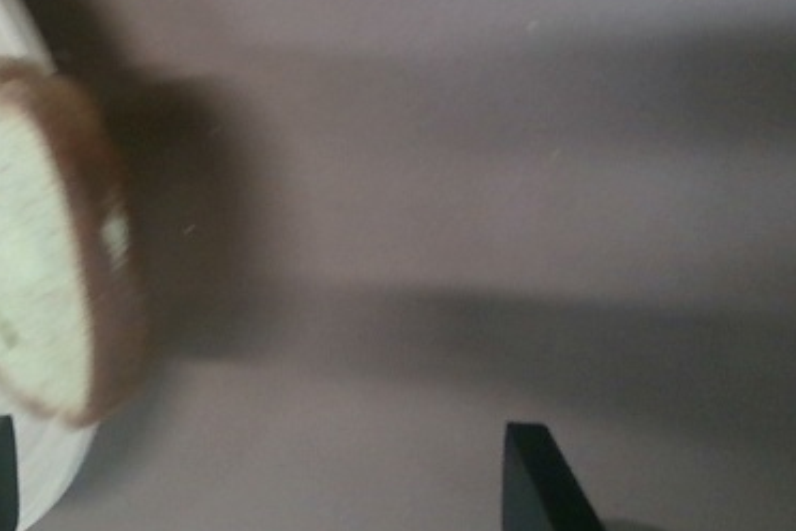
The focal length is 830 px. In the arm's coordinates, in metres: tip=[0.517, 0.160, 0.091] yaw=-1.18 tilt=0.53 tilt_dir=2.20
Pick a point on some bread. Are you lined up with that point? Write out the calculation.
Bread: at (18, 236)
Spot straight below the gripper: (447, 273)
Error right in the image ≈ -0.106 m
Error up in the image ≈ 0.015 m
Image right, in the arm's axes = (cos(yaw), sin(yaw)) = (cos(-1.18), sin(-1.18)) = (0.381, -0.925)
Image up, in the arm's axes = (-sin(yaw), cos(yaw)) = (0.925, 0.381)
Move = error right × image right + error up × image up = -0.106 × (0.381, -0.925) + 0.015 × (0.925, 0.381) = (-0.027, 0.104) m
Target = tip + move = (0.517, 0.160) + (-0.027, 0.104) = (0.490, 0.264) m
Length of the move = √((-0.027)² + 0.104²) = 0.107 m
Lined up (within 0.02 m)? 0.107 ≥ 0.02, so no
